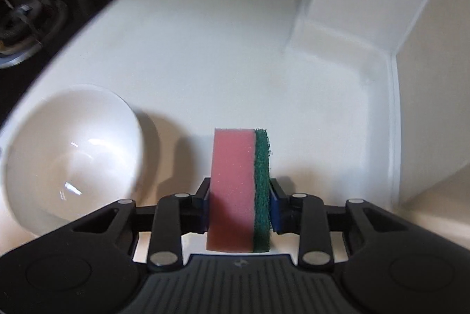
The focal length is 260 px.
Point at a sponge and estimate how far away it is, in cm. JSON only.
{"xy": [239, 186], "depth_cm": 12.0}
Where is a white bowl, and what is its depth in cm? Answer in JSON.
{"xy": [74, 158], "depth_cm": 25.1}
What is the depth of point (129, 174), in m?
0.252
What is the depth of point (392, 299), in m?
0.039
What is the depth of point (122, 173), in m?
0.252
